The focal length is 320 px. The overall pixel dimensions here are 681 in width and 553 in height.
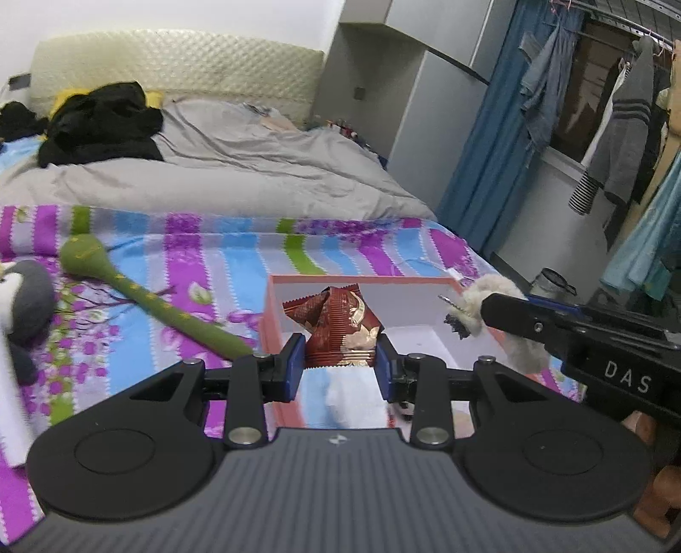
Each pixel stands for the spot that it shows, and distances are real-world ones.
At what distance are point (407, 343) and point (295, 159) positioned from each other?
694 millimetres

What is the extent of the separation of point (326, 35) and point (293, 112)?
59.8 cm

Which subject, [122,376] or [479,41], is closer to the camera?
[122,376]

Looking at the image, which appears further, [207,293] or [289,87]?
[289,87]

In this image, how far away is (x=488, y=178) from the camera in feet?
6.952

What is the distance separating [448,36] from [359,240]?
5.500 ft

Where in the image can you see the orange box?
(271, 324)

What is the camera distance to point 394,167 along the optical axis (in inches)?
79.50

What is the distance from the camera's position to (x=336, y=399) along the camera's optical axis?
335 millimetres

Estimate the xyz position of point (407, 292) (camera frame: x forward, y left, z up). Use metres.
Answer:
(0.541, -0.115, -0.042)

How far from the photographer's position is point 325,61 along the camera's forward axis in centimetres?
175.3

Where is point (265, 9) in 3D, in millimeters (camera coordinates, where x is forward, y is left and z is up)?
(1397, 443, 1546)

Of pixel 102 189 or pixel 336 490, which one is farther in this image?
pixel 102 189

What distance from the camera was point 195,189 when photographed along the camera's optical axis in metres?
0.641

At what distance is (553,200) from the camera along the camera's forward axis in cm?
187.2

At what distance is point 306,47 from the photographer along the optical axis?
1.626 m

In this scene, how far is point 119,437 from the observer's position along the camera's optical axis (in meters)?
0.048

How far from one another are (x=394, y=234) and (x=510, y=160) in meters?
1.699
